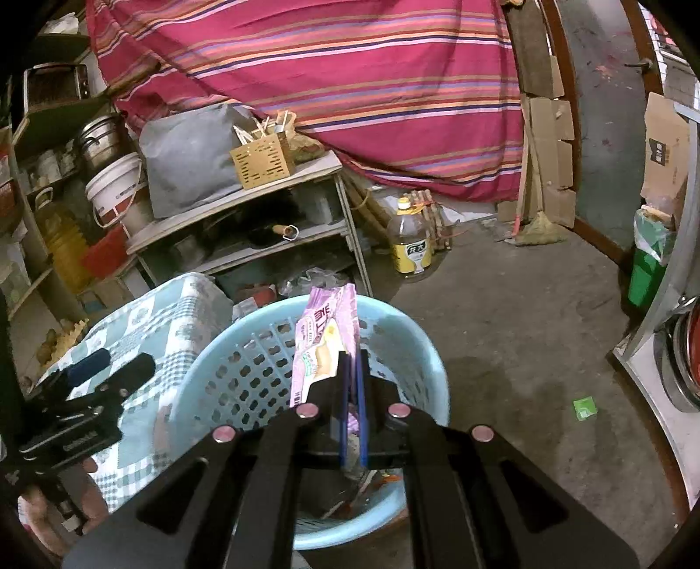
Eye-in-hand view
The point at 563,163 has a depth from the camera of 36.9 inches.
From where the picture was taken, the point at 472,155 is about 40.6 inches away.
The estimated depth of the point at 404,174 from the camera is 42.6 inches.
